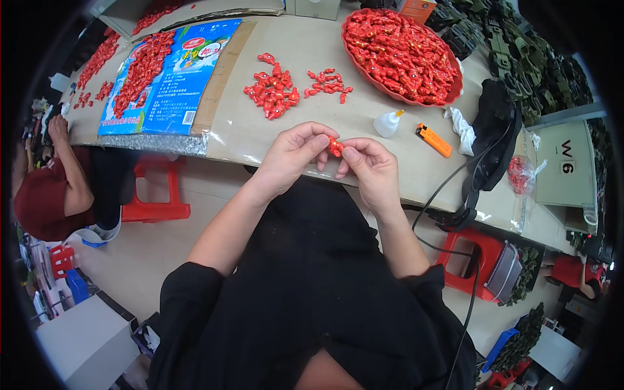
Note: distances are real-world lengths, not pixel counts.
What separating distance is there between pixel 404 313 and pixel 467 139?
308mm

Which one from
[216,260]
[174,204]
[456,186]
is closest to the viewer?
[216,260]

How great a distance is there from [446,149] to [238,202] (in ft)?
1.172

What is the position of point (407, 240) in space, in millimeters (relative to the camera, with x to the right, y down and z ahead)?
(144, 46, 290)

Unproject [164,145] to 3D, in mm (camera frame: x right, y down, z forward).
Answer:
(-292, -128, 286)

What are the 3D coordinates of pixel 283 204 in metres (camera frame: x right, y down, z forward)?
(-0.072, -0.015, 0.442)

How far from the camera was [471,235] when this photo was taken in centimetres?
86.9

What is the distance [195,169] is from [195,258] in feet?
3.049

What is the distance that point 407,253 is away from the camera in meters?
0.294

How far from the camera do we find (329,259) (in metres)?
0.251

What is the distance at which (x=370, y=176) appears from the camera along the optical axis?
9.48 inches

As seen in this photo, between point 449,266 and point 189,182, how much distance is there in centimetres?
164.7

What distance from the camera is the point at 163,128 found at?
0.893 feet

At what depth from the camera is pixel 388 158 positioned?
0.241 m

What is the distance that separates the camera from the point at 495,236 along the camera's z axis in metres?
0.794

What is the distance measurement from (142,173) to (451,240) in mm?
2098

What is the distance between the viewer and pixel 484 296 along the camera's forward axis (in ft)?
2.124

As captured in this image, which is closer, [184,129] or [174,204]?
[184,129]

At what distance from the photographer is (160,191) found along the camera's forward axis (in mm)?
1051

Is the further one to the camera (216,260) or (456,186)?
(456,186)

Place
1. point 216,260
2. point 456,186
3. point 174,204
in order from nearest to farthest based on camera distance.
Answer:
point 216,260
point 456,186
point 174,204

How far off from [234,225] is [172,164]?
1019 millimetres
